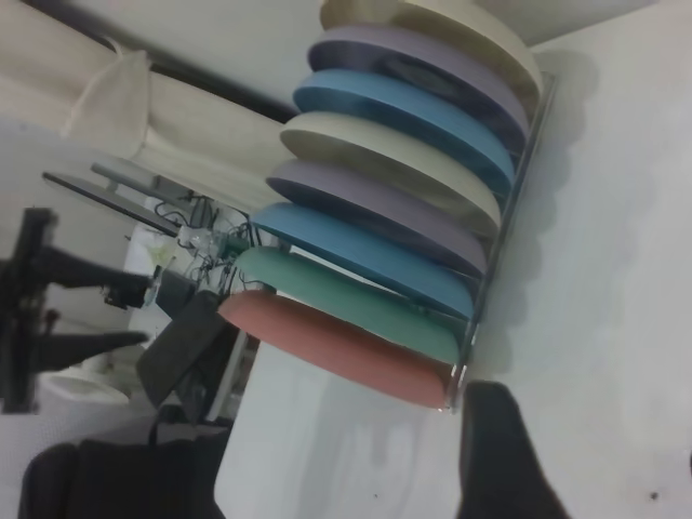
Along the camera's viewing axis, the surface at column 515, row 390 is nineteen inches out.
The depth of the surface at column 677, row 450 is fourteen inches.
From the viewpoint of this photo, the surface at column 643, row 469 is fifteen inches away.
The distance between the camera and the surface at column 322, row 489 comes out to twenty-six inches.
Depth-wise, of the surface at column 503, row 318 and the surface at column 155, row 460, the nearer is the surface at column 503, row 318.
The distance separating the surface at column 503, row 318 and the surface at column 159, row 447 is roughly seventy-four inches.
